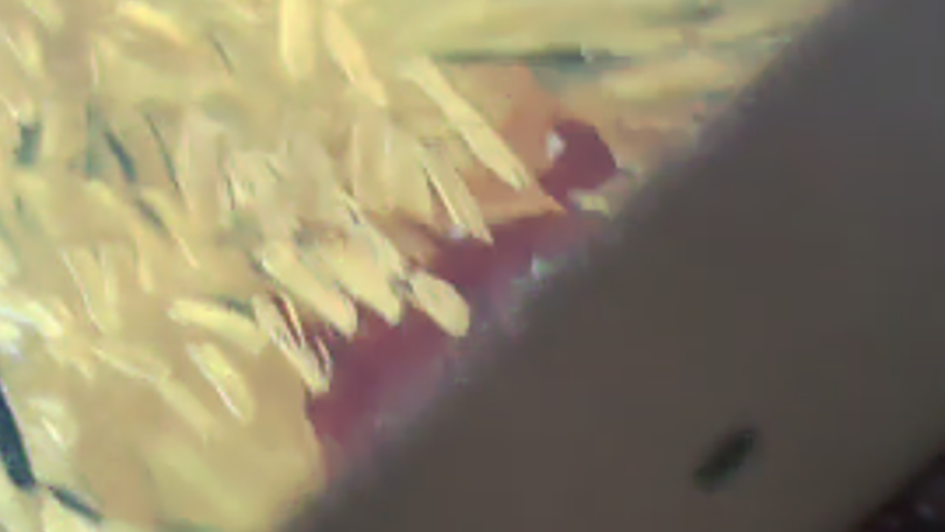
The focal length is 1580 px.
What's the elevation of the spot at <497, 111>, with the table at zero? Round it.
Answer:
0 centimetres
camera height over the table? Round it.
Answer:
53 centimetres
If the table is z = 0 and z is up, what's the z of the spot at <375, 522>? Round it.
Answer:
23 centimetres
